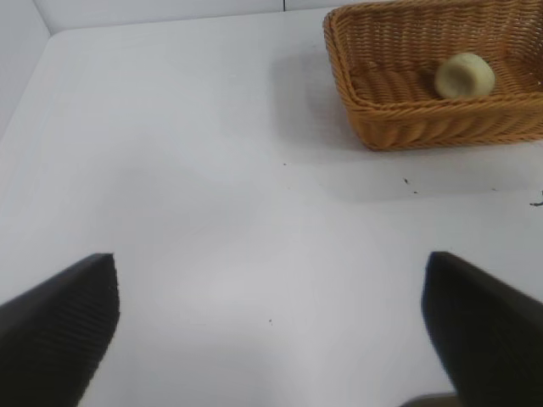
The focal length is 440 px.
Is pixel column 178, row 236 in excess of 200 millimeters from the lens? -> yes
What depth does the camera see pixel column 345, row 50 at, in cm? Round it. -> 49 centimeters
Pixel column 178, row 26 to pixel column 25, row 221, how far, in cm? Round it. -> 33 centimeters
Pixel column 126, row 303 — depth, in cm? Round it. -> 36 centimeters
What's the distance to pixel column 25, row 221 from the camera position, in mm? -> 401 millimeters
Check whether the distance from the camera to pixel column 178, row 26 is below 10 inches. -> no
